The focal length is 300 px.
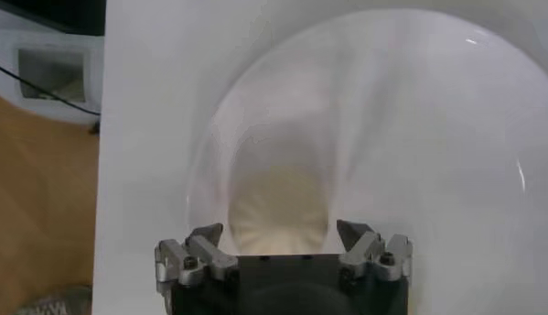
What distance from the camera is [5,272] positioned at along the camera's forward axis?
101.7 centimetres

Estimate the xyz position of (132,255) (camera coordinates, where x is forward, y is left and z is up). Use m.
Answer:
(0.256, 0.122, -0.084)

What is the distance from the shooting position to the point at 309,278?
0.148 meters

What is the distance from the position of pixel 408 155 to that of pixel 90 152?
1.050m

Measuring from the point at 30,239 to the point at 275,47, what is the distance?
1.190 meters

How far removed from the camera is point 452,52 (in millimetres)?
235

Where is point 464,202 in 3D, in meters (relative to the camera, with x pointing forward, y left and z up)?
(0.252, -0.161, -0.038)

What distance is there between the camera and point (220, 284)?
145 millimetres

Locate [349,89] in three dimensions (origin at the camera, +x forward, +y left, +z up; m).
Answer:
(0.246, -0.061, 0.055)

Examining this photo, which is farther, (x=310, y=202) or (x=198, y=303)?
(x=310, y=202)

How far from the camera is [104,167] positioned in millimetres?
255

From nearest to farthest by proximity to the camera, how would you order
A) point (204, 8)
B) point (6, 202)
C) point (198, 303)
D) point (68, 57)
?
1. point (198, 303)
2. point (204, 8)
3. point (68, 57)
4. point (6, 202)

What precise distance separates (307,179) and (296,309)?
0.438 feet

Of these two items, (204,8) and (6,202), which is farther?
(6,202)

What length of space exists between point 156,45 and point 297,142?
0.144 m

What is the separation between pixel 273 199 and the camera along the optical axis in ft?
0.861

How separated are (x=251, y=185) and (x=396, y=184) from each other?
12.2cm

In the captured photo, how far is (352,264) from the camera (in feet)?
0.492

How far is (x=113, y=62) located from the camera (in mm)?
255

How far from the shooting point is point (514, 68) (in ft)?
0.756

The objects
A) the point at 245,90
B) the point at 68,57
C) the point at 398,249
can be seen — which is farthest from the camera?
the point at 68,57

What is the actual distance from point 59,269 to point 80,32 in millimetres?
793

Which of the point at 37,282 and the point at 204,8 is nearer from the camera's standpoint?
the point at 204,8
